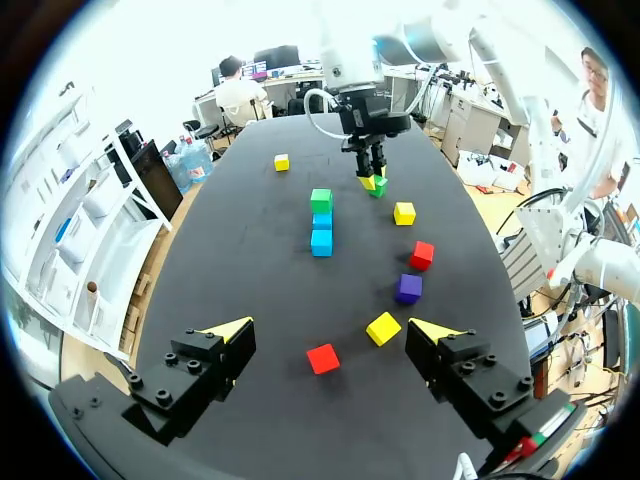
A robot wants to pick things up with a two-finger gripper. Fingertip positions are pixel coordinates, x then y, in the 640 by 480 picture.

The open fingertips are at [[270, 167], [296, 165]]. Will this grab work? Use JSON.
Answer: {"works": true}

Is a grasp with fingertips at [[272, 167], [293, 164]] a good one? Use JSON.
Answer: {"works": true}

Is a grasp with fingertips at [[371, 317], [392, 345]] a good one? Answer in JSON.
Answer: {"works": true}

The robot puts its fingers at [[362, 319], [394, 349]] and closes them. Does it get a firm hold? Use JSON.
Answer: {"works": true}

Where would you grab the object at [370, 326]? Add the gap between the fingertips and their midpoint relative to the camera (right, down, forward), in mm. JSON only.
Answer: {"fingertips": [[365, 344], [396, 319]], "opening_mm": 54, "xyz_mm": [68, 113, 253]}

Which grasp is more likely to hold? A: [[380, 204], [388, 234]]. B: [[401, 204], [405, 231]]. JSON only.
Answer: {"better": "B", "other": "misses"}

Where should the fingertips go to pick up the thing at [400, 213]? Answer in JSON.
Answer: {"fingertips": [[389, 217], [416, 217]]}

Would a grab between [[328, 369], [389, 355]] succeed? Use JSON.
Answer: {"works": false, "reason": "finger_hits_object"}

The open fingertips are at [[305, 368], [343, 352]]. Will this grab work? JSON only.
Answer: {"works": true}

